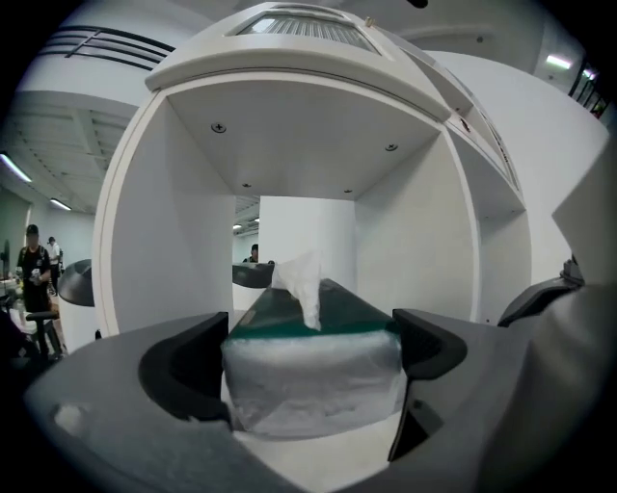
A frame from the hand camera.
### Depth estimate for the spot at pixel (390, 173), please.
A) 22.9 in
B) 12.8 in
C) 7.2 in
C

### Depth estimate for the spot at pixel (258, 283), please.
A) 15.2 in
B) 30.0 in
B

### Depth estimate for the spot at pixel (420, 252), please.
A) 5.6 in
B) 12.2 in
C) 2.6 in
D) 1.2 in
A

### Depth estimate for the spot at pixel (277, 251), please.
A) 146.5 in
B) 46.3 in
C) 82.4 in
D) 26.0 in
B

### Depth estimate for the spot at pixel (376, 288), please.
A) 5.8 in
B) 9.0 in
B

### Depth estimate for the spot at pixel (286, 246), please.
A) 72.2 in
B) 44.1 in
B

